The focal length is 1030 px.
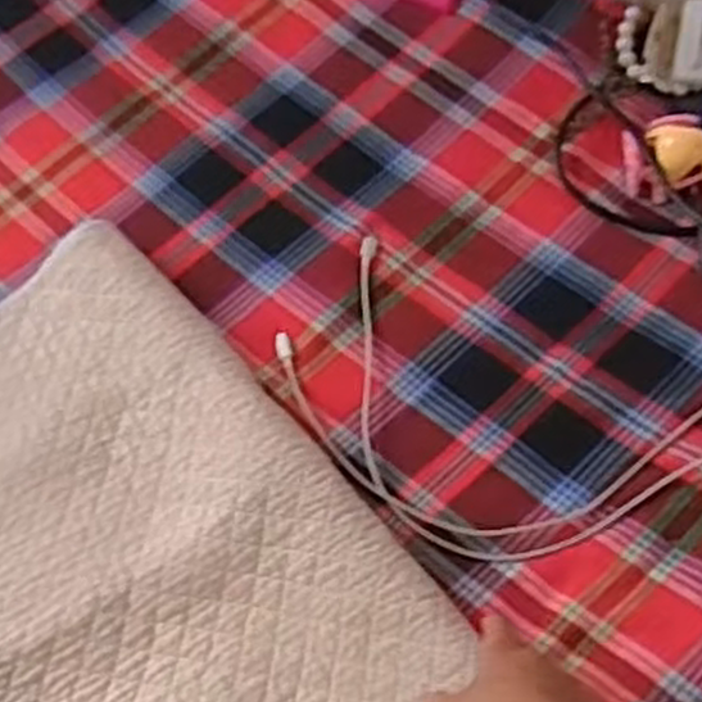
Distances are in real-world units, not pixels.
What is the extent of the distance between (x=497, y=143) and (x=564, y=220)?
0.09 meters

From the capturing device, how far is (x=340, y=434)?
2.460 ft

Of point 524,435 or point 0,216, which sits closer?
point 524,435

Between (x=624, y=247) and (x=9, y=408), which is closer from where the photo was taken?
(x=9, y=408)

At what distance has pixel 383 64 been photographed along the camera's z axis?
91.5 centimetres

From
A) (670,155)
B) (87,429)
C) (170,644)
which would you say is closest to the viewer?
(170,644)

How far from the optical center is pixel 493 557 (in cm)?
71.6

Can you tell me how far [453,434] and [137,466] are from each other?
232 millimetres

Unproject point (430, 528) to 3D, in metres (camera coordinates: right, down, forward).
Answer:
(0.056, 0.126, 0.723)

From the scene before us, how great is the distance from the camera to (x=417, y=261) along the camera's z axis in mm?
831

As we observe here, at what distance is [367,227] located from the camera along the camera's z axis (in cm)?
84.2

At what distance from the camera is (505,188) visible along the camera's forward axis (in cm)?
86.3

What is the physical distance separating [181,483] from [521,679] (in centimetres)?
27.5

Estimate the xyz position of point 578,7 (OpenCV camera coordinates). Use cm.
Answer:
(19.3, -29.3, 92.9)

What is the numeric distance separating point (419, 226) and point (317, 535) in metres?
0.29

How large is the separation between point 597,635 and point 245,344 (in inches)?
12.98

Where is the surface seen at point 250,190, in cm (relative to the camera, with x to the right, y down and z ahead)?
(-8.4, -13.1, 86.1)

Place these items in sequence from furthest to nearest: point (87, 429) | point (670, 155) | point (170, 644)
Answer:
point (670, 155) → point (87, 429) → point (170, 644)

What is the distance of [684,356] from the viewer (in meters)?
0.78

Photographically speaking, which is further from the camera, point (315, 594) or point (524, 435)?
point (524, 435)

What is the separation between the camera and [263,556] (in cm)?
68.7

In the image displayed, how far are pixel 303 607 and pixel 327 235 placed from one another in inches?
12.15

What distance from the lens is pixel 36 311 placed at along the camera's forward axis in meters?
0.79
